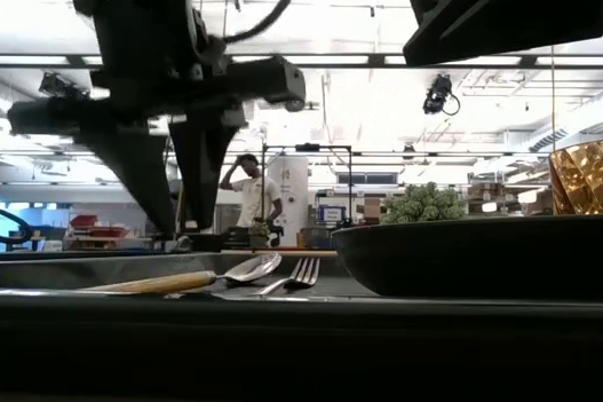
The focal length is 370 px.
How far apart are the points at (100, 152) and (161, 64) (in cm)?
6.7
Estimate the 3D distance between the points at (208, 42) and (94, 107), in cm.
8.4
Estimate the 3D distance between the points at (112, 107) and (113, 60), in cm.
2.9
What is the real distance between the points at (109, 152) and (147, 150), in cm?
2.6
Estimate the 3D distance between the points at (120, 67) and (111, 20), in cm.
2.5
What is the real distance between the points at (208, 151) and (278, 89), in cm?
7.3
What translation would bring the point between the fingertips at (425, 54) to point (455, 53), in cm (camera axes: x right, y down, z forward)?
1.2, 0.5, -1.3
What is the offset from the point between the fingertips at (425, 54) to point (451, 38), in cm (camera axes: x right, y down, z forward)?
0.8, -0.1, -1.6
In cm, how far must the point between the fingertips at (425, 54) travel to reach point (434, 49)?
2.1
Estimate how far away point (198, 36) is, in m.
0.254
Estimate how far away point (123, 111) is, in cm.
24.2
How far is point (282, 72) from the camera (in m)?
0.197
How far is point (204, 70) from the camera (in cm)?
25.3
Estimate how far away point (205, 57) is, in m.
0.253
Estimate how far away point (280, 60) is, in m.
0.196
